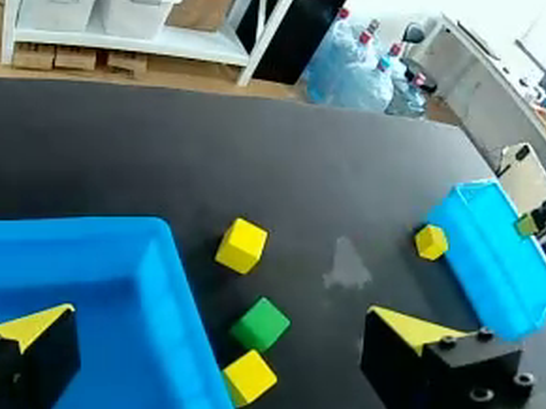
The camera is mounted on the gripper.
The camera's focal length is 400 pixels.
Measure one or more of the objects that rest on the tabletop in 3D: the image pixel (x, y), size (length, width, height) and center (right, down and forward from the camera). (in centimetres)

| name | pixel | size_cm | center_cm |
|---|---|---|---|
| yellow cube | [241, 247] | [3.3, 3.3, 2.9] | [-2.9, 3.8, 33.8] |

